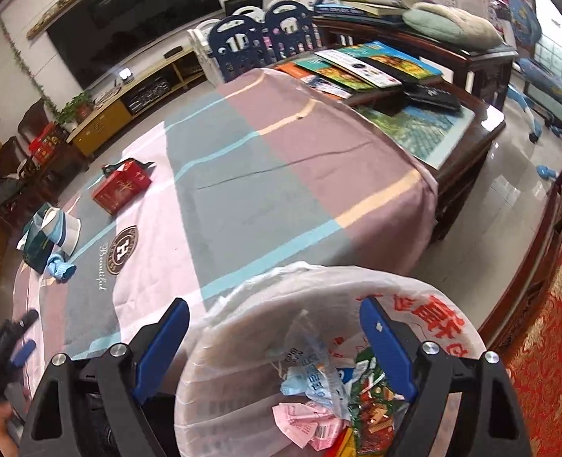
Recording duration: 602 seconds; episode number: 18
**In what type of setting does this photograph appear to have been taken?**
A living room

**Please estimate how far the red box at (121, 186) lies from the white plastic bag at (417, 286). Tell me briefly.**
About 43.1cm, straight-line.

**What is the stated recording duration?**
602 seconds

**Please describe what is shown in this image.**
Two dark gripper fingers with blue pads are positioned over an open white plastic bag containing colourful wrappers, beside a table covered with a pink and grey cloth in a furnished room.

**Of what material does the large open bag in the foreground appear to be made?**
Thin plastic

